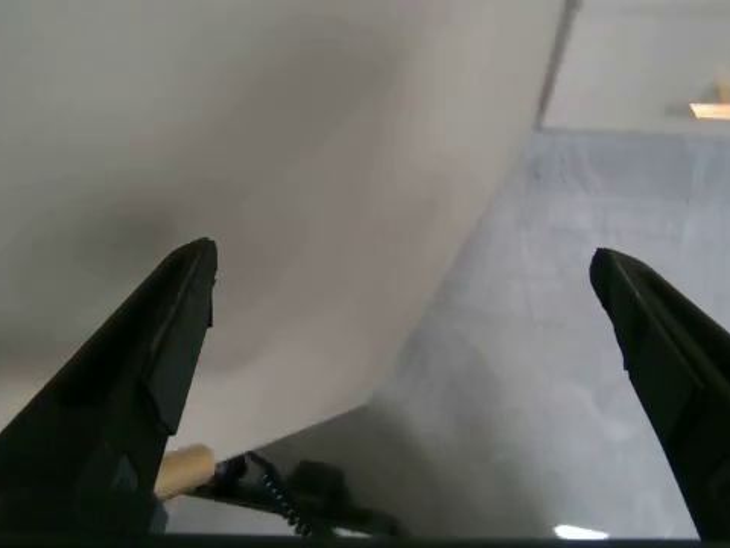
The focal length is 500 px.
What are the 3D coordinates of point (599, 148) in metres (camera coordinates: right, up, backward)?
(0.338, 0.181, -0.705)

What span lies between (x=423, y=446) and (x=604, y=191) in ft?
1.442

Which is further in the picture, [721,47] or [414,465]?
[414,465]

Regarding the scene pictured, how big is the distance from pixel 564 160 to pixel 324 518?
56.6 cm

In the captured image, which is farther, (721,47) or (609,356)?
(609,356)

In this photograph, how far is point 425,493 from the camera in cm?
67.9

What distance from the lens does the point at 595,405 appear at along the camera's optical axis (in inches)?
25.44

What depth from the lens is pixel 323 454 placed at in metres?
0.715

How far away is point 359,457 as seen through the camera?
70.3 cm

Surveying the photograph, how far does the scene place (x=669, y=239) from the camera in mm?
667

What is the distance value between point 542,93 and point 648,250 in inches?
10.88

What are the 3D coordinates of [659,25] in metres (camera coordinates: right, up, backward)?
(0.265, 0.224, -0.438)

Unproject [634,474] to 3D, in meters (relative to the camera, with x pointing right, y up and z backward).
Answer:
(0.345, -0.256, -0.624)

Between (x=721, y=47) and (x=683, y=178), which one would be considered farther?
(x=683, y=178)

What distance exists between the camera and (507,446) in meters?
0.662

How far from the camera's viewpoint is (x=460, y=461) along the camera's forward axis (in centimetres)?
67.2

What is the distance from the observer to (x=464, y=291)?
0.703 m

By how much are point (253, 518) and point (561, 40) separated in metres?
0.541

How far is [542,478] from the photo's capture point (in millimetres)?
647

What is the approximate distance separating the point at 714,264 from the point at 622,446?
272mm

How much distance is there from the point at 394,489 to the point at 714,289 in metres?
0.506
